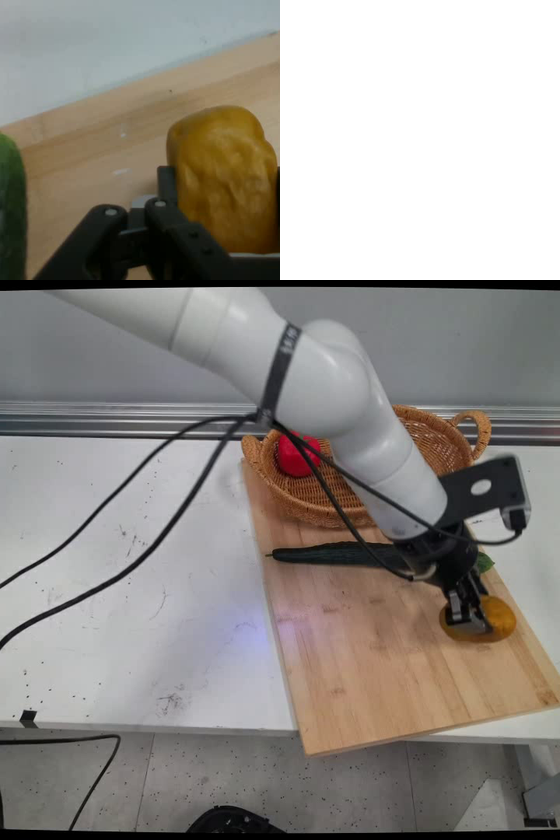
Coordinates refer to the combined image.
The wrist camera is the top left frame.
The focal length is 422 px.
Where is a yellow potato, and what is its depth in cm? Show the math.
Position in the image: (224, 176)
Edges: (177, 188), (277, 176)
Apparent span = √((277 - 177)² + (188 - 176)²) = 101 px
Actual span ≈ 4.0 cm
Distance from the camera = focal length × actual span / apparent span = 422 × 4.0 / 101 = 16.7 cm
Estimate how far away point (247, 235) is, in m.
0.156
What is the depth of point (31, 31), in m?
0.326
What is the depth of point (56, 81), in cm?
31.0
